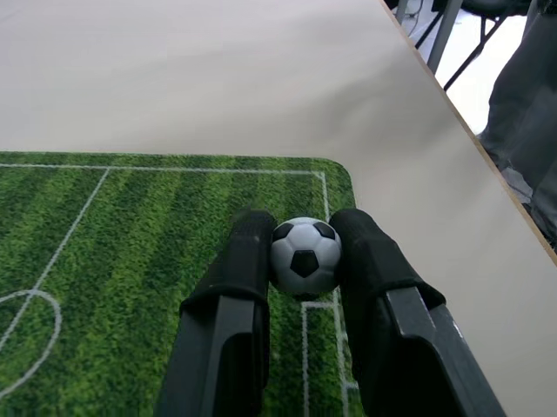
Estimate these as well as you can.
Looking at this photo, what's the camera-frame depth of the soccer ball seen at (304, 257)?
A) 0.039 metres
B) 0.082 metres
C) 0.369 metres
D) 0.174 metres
B
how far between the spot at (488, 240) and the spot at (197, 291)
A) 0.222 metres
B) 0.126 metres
B
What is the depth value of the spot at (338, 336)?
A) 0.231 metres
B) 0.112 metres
B
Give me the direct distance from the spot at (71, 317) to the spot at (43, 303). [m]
0.015 metres
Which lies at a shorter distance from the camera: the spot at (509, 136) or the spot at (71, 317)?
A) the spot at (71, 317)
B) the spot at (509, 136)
A
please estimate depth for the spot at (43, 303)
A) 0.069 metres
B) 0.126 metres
B
